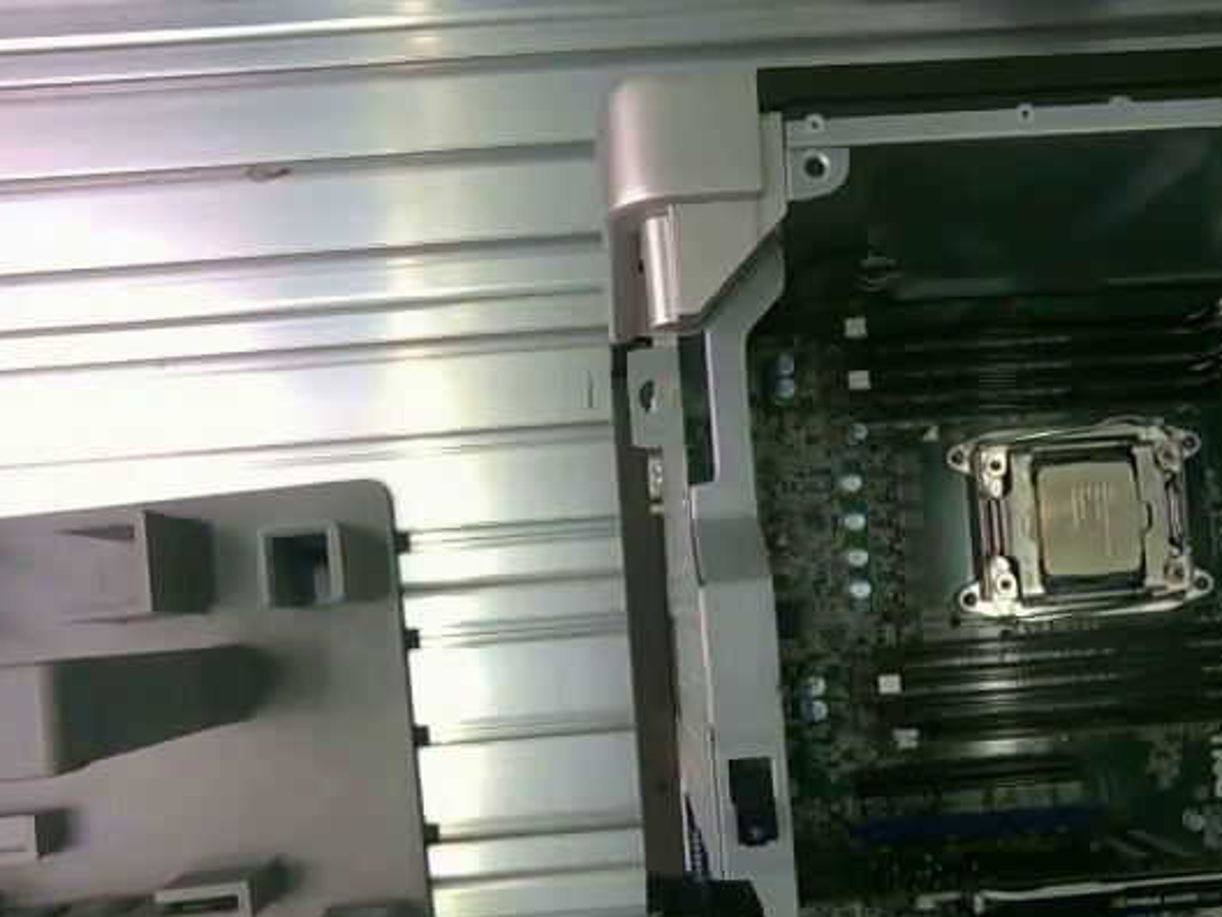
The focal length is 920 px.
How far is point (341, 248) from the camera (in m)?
0.38
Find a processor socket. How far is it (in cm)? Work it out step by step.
Pixel: (1079, 508)
Endpoints: (976, 529), (1186, 511)
Apparent size = sqrt((1186 - 976)^2 + (529 - 511)^2) = 211 px
Actual size ≈ 8.4 cm
Distance = focal length * actual size / apparent size = 920 * 8.4 / 211 = 36.6 cm
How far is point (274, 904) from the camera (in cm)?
36.2
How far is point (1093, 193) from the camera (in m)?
0.26
